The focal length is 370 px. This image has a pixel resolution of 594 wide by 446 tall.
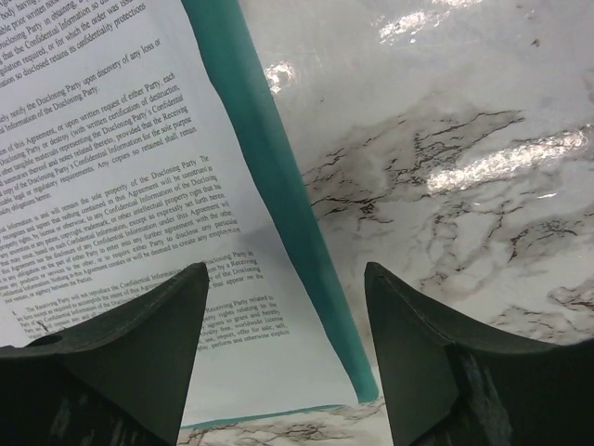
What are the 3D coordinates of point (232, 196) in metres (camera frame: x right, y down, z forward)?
(-0.030, -0.013, 0.165)

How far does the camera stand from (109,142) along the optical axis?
0.165 m

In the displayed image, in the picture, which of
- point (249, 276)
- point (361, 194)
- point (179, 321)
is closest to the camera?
point (179, 321)

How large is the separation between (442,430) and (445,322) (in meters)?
0.023

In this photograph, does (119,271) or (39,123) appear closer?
(39,123)

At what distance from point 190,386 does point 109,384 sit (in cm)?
15.7

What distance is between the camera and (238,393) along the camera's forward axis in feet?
0.688

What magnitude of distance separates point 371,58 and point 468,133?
1.85 inches

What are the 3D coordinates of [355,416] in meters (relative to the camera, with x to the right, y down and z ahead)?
(0.031, 0.108, 0.203)

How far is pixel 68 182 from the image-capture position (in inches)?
6.94

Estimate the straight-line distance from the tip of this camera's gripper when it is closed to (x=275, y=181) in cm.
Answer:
4.0

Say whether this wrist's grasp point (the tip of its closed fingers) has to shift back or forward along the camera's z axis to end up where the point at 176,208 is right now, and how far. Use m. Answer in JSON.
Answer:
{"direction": "forward", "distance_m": 0.022}

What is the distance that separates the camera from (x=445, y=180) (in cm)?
14.8

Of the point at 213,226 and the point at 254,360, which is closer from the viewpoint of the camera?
the point at 213,226

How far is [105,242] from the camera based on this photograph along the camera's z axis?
18.5cm

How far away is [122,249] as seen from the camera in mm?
185

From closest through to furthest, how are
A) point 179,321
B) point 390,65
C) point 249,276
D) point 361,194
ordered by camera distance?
point 179,321
point 390,65
point 361,194
point 249,276

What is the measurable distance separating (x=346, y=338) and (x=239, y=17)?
5.97 inches

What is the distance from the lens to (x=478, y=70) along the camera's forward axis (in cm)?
13.1

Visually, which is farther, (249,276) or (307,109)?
(249,276)

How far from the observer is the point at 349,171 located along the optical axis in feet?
0.502

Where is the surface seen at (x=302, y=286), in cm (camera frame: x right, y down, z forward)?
(0.1, 3.0, 17.7)

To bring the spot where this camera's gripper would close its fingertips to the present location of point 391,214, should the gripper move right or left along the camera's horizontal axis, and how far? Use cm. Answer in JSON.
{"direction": "right", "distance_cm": 4.5}

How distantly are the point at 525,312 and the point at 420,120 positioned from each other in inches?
3.91

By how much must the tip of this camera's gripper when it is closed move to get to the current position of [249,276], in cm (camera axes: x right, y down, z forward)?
(-1.9, 0.6, 3.0)

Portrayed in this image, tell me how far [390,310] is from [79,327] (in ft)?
0.274

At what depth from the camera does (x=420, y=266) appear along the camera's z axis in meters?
0.163
